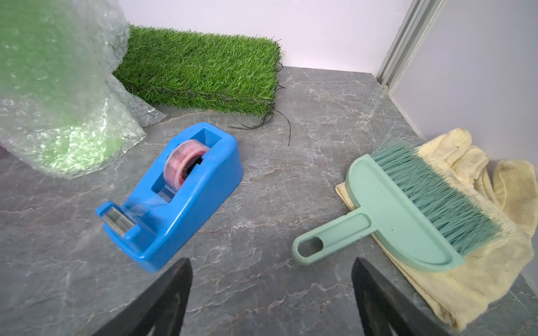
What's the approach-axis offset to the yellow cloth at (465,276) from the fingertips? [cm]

3.6 centimetres

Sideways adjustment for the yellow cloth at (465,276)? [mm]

right 156 millimetres

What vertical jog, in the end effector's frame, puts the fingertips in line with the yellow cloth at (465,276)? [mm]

down 56 millimetres

